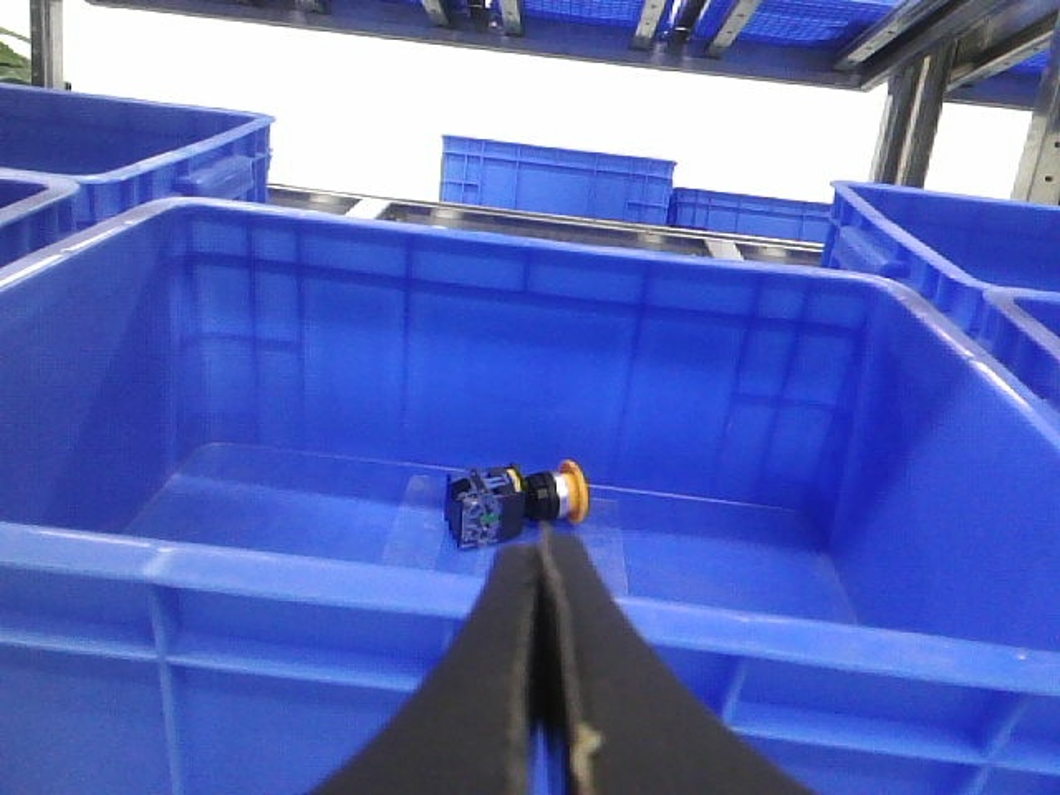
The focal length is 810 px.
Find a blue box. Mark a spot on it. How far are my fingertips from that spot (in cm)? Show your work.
Where the fingertips would meet: at (545, 602), depth ≈ 11.7 cm
Blue box: at (484, 173), depth ≈ 149.1 cm
Ahead = object depth - fingertip depth = 149.1 - 11.7 = 137.4 cm
Right of the fingertips ≈ -7.7 cm
Down from the fingertips ≈ -40.7 cm
Total distance = sqrt(ahead^2 + right^2 + down^2) = sqrt(137.4^2 + (-7.7)^2 + (-40.7)^2) = 143.5 cm
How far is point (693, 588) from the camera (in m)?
0.454
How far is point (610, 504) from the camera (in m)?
0.516
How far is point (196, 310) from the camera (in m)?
0.492
